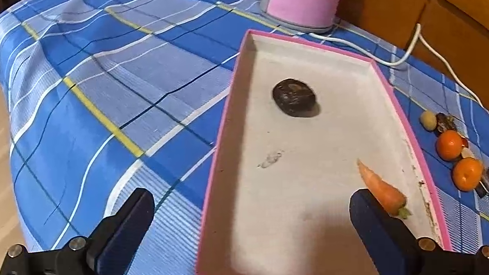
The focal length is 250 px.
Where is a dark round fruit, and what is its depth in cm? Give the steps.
Pixel: (293, 95)
Edges: (279, 82), (309, 112)
Size in the image = √((309 − 279)² + (112 − 82)²) = 42 px
Actual size ≈ 4.3 cm
Distance = focal length × actual size / size in the image = 250 × 4.3 / 42 = 25.6 cm
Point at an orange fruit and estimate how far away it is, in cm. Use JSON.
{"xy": [449, 142], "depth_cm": 24.0}
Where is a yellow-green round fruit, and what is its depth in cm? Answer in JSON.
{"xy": [427, 119], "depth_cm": 28.5}
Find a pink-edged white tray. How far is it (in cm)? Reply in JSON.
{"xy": [277, 228], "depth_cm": 16.3}
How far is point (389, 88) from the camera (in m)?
0.280
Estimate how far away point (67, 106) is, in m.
0.213
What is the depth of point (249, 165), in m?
0.199
